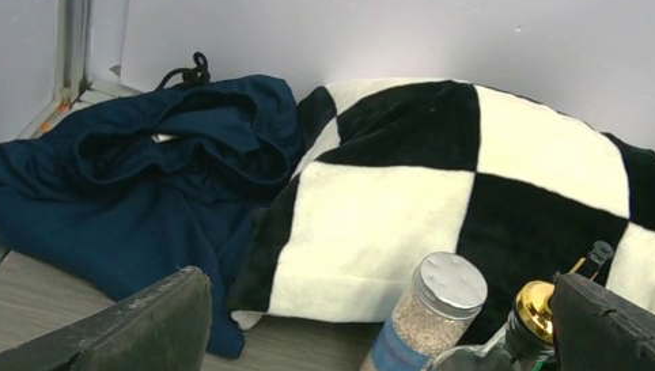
Q1. How far off is the spot at <465, 288> from whoever took this picture? Answer in mm.
A1. 435

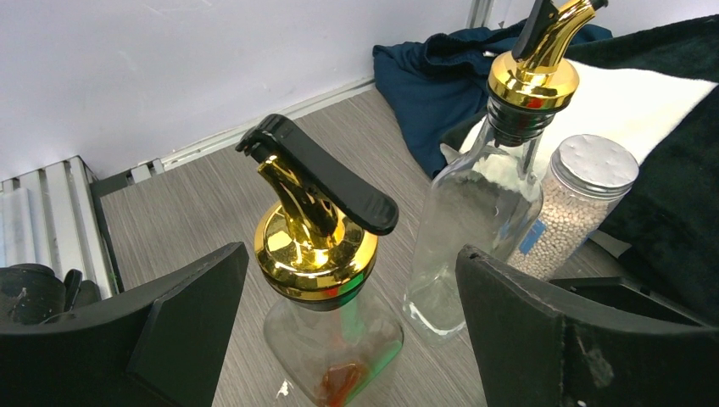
Q2. How far off is the spot at <277, 34> from whoever took this picture? Answer in mm.
A2. 534

